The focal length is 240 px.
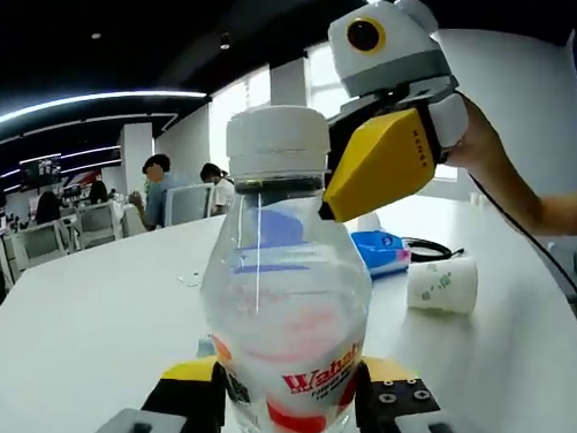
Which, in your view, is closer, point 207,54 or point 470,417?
point 470,417

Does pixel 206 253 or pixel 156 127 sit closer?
pixel 206 253

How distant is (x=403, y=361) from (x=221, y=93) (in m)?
5.08

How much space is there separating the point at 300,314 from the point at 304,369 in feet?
0.06

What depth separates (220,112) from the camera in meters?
4.36

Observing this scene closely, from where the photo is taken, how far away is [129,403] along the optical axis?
0.408 feet

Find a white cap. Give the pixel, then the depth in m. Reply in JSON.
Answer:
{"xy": [276, 143], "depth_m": 0.070}

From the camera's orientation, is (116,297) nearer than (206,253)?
Yes

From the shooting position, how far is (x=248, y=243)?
7.4cm

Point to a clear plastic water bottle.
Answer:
(287, 329)

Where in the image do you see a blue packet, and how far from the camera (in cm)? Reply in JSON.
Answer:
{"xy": [381, 251], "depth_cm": 34.7}

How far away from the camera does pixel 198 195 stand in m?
1.70

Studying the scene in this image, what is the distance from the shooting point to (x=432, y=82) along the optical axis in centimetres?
10.8

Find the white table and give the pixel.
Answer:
(82,347)

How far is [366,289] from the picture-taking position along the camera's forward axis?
7.9 cm

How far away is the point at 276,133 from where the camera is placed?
70 millimetres

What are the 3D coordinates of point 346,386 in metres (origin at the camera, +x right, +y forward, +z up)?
(0.022, 0.076, -0.065)

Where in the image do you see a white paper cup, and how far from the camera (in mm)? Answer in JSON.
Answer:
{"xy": [442, 286], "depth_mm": 220}

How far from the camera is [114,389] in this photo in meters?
0.14

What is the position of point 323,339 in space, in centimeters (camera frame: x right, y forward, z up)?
(1.1, 6.7, -3.7)

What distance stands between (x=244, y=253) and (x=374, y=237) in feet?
1.12

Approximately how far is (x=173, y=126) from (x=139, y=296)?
6.42 metres
